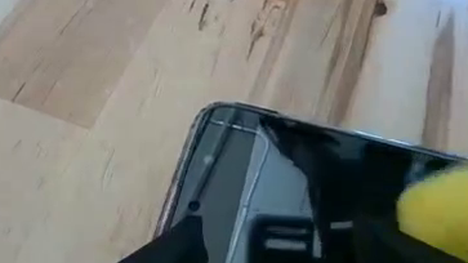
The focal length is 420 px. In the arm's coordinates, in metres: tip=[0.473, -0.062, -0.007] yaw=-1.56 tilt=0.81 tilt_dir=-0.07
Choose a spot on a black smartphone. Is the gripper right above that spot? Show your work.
Black smartphone: pixel (252, 185)
Spot straight below the gripper: (281, 242)
Error right in the image: about -0.008 m
Error up in the image: about 0.015 m
Image right, in the arm's axes = (cos(yaw), sin(yaw)) = (cos(-1.56), sin(-1.56)) = (0.011, -1.000)
Image up, in the arm's axes = (-sin(yaw), cos(yaw)) = (1.000, 0.011)
Move = error right * image right + error up * image up = -0.008 * (0.011, -1.000) + 0.015 * (1.000, 0.011) = (0.015, 0.008) m
New position = tip + move = (0.473, -0.062) + (0.015, 0.008) = (0.488, -0.054) m
Length of the move = sqrt(0.015^2 + 0.008^2) = 0.017 m
Lined up (within 0.02 m)? 0.017 < 0.02, so yes
